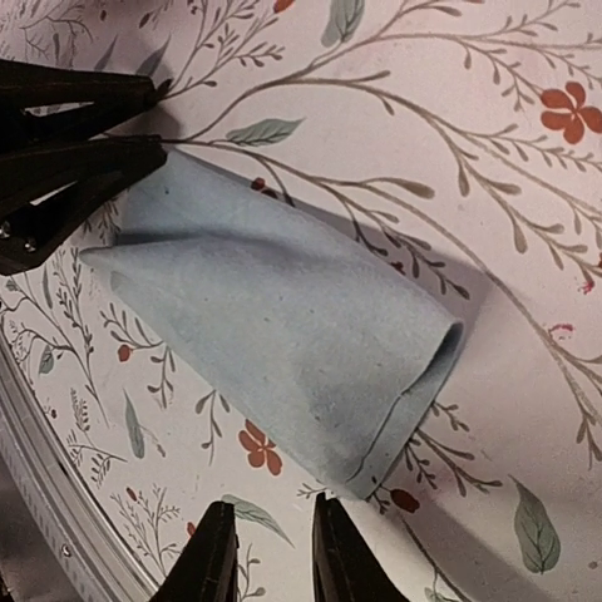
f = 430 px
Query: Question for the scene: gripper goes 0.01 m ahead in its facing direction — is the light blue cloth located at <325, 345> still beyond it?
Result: Yes
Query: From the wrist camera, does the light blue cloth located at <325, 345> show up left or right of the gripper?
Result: Right
